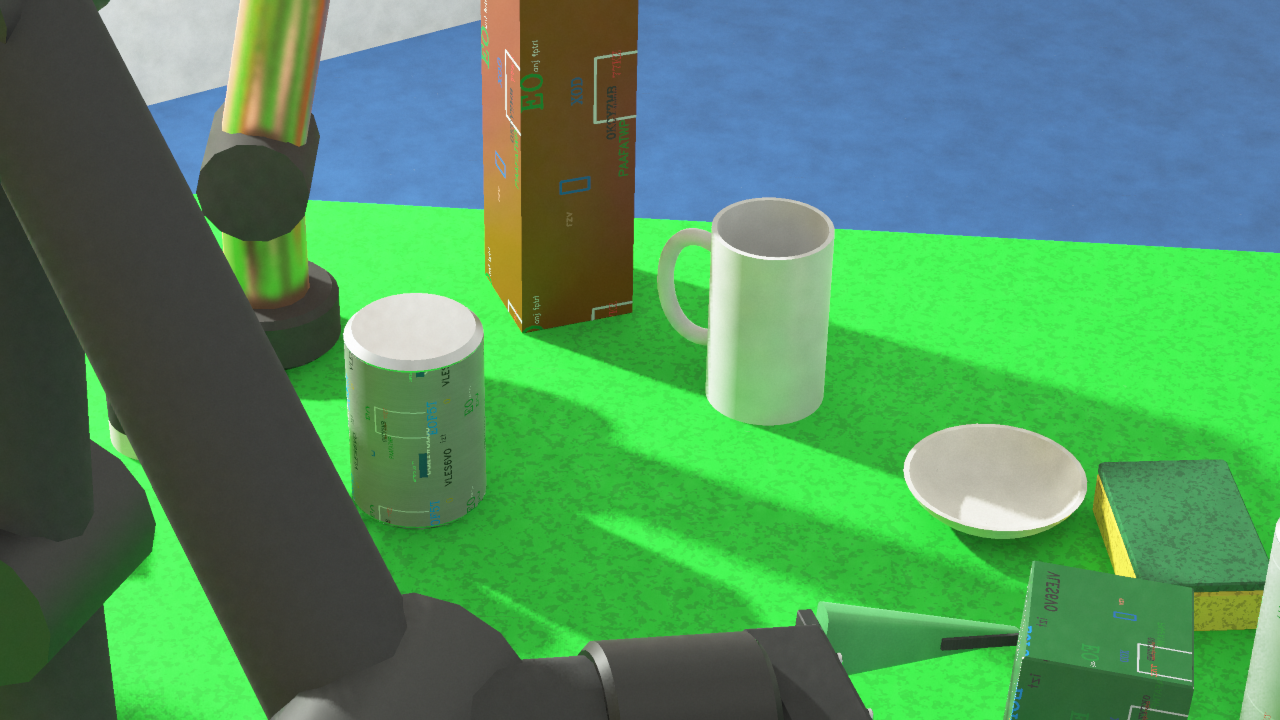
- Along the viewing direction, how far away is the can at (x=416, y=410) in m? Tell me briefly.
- 1.38 m from the camera.
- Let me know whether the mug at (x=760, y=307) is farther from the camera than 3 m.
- no
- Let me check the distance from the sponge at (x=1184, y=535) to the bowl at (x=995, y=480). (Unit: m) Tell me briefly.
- ~0.13 m
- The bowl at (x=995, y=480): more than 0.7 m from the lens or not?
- yes
